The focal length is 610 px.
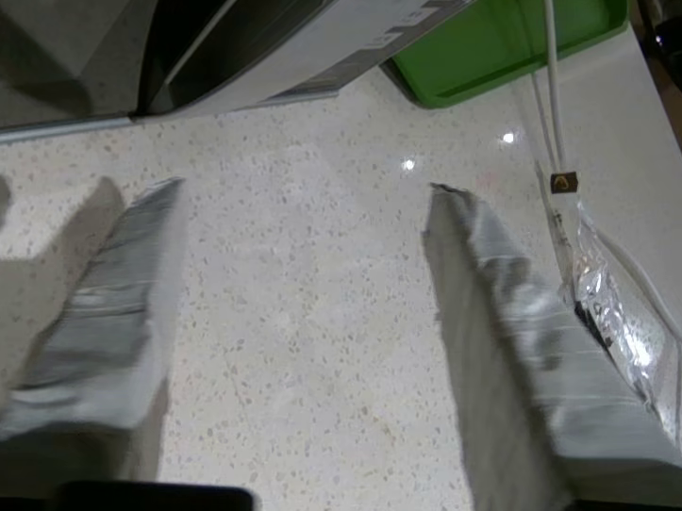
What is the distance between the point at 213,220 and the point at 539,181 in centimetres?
30.9

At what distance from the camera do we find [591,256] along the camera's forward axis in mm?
515

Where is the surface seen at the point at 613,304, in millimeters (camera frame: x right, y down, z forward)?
(215, 39, 522)

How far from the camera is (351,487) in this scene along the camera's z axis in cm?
32.7

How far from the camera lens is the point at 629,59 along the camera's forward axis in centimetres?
67.6

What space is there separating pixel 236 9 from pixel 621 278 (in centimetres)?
48.1

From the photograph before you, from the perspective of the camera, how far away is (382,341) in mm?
367

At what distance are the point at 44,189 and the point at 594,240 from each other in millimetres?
438

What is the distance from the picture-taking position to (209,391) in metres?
0.28

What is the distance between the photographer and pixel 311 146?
0.36m

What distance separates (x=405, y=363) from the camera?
1.228 feet

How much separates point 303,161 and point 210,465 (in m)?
0.18

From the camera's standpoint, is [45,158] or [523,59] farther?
[523,59]

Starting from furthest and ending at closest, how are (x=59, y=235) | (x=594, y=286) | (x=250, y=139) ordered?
(x=594, y=286) → (x=250, y=139) → (x=59, y=235)

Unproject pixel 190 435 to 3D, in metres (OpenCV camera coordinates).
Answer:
(-0.069, 0.082, 0.272)

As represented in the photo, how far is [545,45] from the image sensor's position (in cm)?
53.1

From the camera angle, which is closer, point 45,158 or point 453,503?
point 45,158

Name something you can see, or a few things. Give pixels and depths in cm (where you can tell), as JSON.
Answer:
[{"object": "green tray", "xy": [494, 35], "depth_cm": 51.8}, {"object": "white cable", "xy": [554, 81]}]
